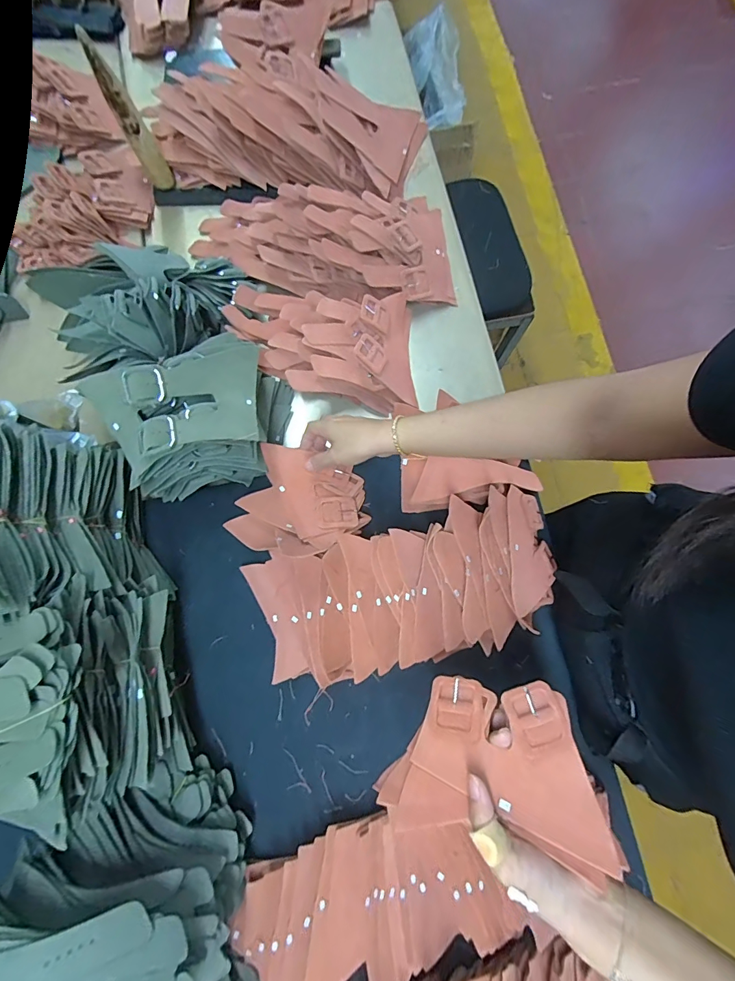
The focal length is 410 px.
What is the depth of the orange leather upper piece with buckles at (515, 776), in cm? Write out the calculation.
Edges: (375, 784), (591, 784)
Real span ≈ 18.4 cm
Span in the image = 591 − 375 = 216 px
Distance = focal length × real span ÷ span in the image = 410 × 18.4 ÷ 216 = 34.9 cm
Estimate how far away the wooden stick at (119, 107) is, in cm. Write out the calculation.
Edges: (79, 26), (167, 190)
Real span ≈ 27.1 cm
Span in the image = √((167 − 79)² + (190 − 26)²) = 186 px
Distance = focal length × real span ÷ span in the image = 410 × 27.1 ÷ 186 = 59.7 cm
